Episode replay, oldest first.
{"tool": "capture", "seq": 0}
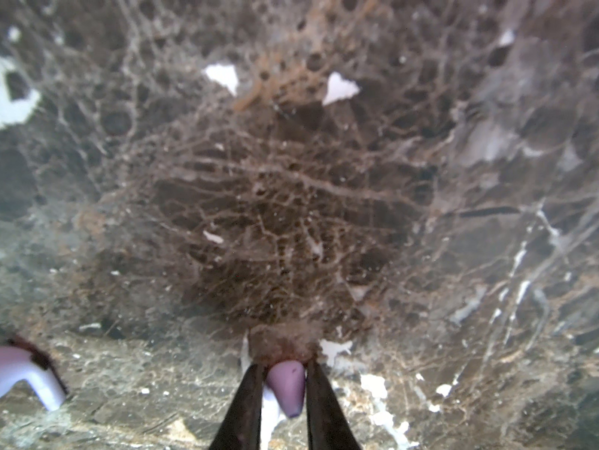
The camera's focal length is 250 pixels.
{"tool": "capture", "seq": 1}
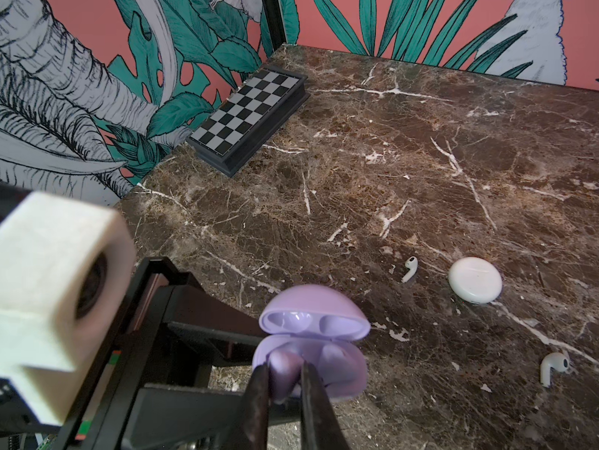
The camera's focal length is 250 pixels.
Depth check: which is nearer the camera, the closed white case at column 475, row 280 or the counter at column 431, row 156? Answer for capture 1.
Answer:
the closed white case
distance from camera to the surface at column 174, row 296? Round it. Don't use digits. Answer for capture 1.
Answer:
twelve centimetres
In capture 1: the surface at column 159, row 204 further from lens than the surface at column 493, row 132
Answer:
yes
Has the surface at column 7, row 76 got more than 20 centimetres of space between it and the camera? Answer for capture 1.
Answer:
yes
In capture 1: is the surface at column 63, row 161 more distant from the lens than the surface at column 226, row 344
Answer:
yes
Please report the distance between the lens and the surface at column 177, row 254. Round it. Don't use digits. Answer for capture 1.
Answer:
forty-one centimetres
